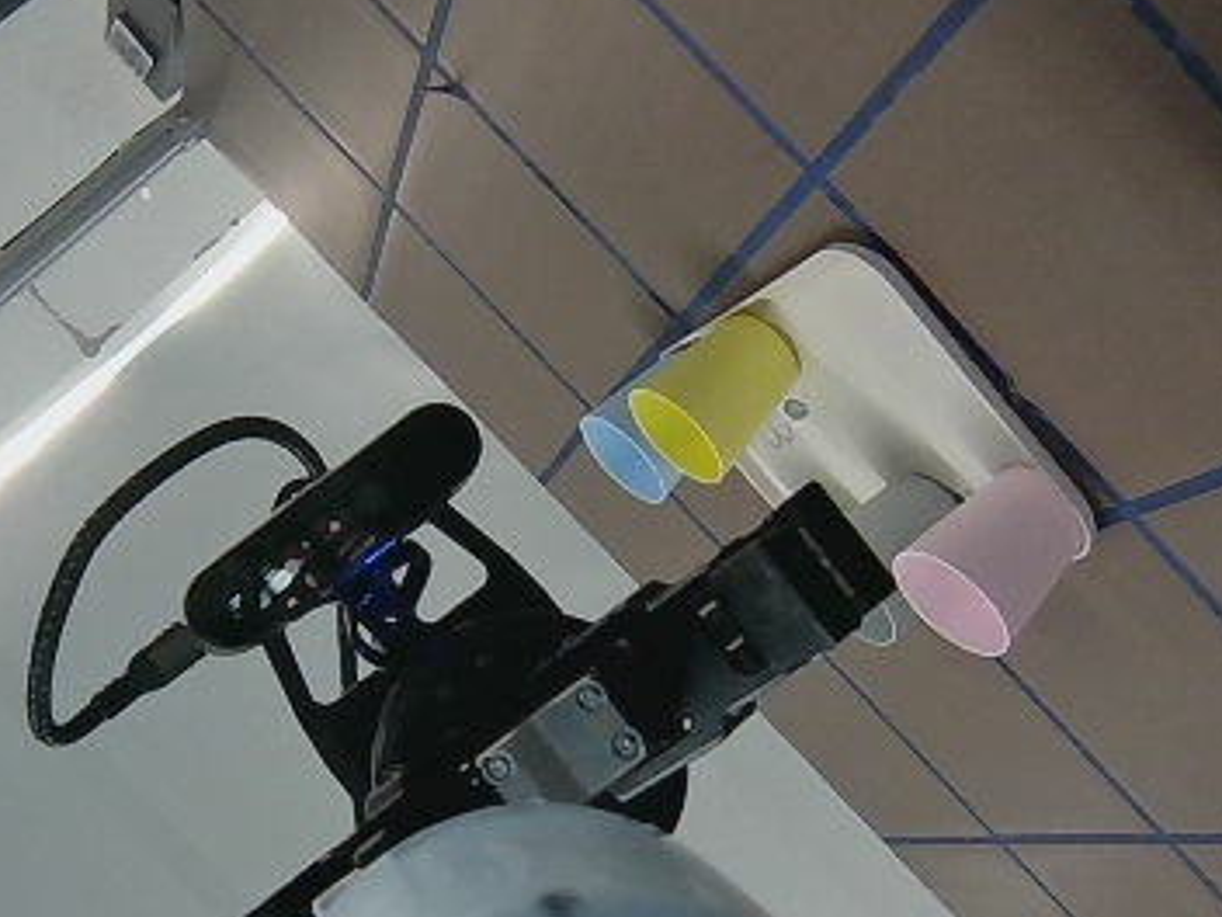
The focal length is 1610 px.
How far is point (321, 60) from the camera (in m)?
1.181
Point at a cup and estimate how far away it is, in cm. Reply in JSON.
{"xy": [699, 408], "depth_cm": 96.5}
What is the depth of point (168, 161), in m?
1.497
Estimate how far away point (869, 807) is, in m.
1.502
